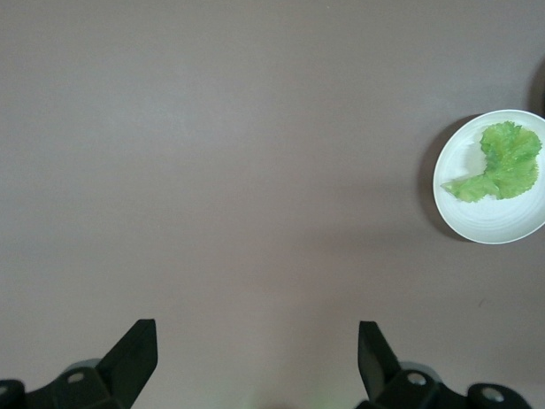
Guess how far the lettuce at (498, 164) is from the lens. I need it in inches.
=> 22 inches
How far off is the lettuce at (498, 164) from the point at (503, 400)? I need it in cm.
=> 58 centimetres
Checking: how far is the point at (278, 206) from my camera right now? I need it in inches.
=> 24 inches
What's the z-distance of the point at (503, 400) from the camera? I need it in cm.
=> 9 centimetres
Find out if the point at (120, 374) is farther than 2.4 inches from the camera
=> yep
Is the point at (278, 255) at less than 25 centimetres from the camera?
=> nope
